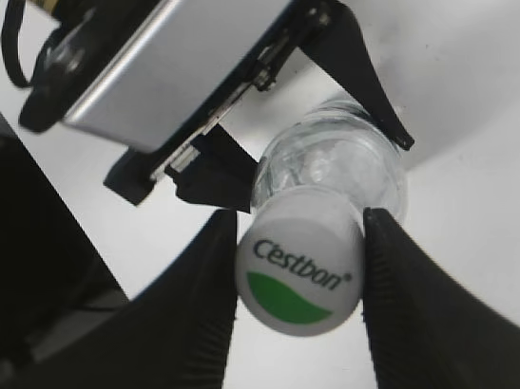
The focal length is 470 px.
How far am I from the white cap located at x=299, y=261, measured at the fingertips? Tell me briefly.
Answer: 0.8 inches from the fingertips.
